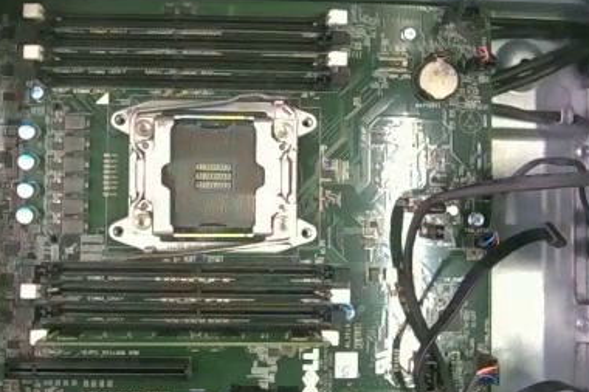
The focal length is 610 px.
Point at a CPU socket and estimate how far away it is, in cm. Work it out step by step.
Position in the image: (213, 166)
Opposite edges: (130, 174), (297, 176)
Apparent size = √((297 − 130)² + (176 − 174)²) = 167 px
Physical size ≈ 8.4 cm
Distance = focal length × physical size ÷ apparent size = 610 × 8.4 ÷ 167 = 30.7 cm
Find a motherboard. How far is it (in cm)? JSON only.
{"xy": [154, 186], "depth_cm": 30.2}
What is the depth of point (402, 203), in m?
0.313
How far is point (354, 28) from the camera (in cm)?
31.5
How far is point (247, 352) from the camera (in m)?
0.308
